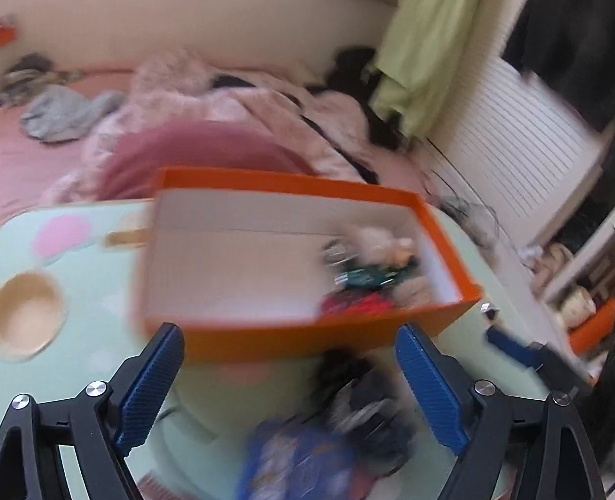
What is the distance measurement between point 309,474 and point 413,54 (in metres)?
1.103

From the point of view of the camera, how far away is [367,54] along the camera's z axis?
114.7 centimetres

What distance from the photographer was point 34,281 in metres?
0.166

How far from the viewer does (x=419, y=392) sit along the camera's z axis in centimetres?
8.4

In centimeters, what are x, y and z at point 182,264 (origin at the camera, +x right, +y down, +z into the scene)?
(-9.9, 1.2, 22.4)

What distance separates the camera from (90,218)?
0.735 ft

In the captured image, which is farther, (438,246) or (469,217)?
(469,217)

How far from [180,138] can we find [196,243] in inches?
6.19

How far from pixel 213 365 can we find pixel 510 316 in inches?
13.30

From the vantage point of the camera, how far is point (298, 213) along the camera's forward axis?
0.265 metres

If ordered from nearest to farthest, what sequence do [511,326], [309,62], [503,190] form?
[511,326] < [503,190] < [309,62]

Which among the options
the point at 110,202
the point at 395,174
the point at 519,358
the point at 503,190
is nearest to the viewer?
the point at 519,358

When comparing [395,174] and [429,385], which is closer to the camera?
[429,385]

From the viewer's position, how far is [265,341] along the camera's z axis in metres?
0.159

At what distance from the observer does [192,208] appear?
0.231m

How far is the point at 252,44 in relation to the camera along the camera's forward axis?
1.097m

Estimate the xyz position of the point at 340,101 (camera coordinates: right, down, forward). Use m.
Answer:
(0.125, -0.541, 0.997)

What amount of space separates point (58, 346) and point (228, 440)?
5.28 inches

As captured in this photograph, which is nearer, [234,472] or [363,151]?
[234,472]

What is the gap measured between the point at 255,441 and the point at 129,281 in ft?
0.489

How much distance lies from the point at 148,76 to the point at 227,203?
91.8cm

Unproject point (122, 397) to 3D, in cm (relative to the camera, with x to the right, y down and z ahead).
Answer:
(-4.8, 3.9, 6.1)

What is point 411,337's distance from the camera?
97 mm
